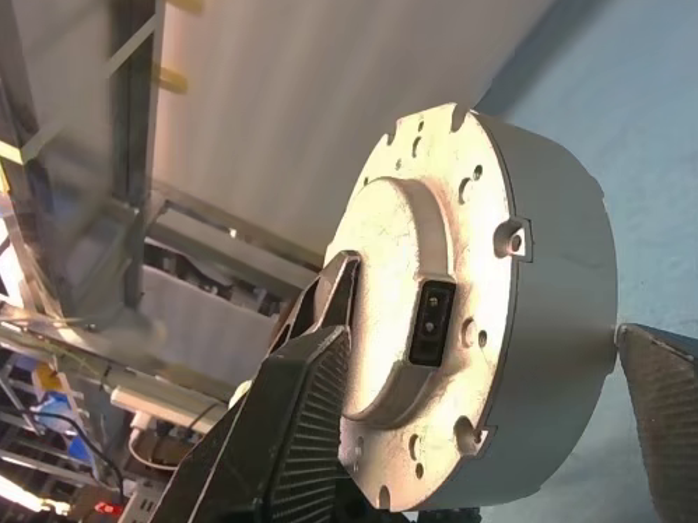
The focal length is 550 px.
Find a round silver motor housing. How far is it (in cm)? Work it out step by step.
Position in the image: (476, 223)
Edge pixels: (460, 107), (488, 503)
Span in pixels = √((488 − 460)² + (503 − 107)²) = 397 px
Physical span ≈ 8.2 cm
Distance = focal length × physical span ÷ span in pixels = 550 × 8.2 ÷ 397 = 11.4 cm
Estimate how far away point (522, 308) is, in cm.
9.2
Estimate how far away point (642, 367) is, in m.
0.09
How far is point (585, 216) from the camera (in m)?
0.10
